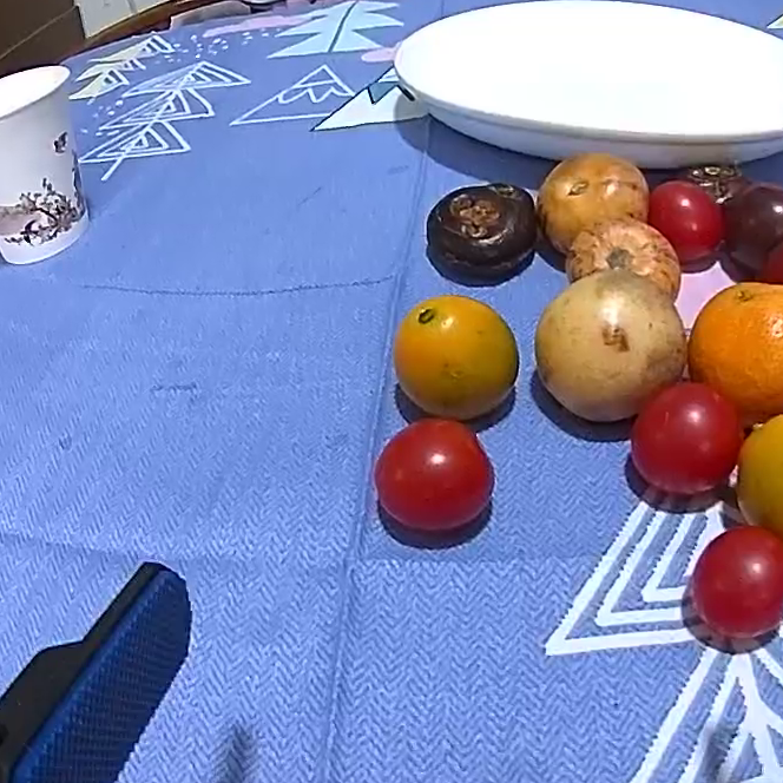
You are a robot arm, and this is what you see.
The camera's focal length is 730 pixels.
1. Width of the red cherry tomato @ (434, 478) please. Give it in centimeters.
3.0 cm
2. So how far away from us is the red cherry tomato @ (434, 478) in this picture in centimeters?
18.3 cm
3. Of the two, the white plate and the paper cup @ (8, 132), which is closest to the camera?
the paper cup
